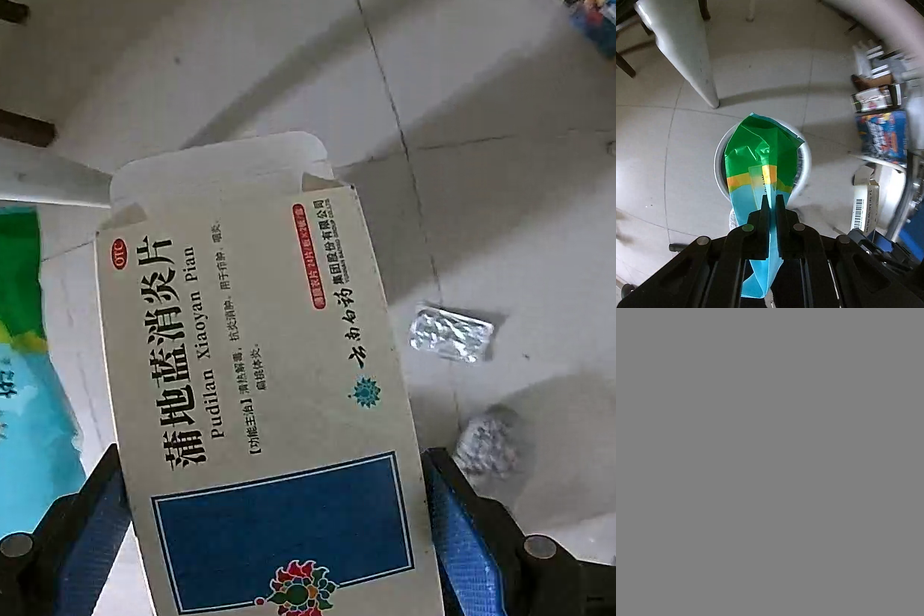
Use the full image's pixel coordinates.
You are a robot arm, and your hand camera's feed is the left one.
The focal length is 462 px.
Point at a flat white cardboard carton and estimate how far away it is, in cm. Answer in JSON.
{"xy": [266, 393], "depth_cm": 10.9}
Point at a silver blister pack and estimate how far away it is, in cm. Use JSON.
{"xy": [453, 334], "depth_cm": 61.7}
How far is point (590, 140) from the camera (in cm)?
53.0
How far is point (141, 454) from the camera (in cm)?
10.6
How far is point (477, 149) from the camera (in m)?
0.577
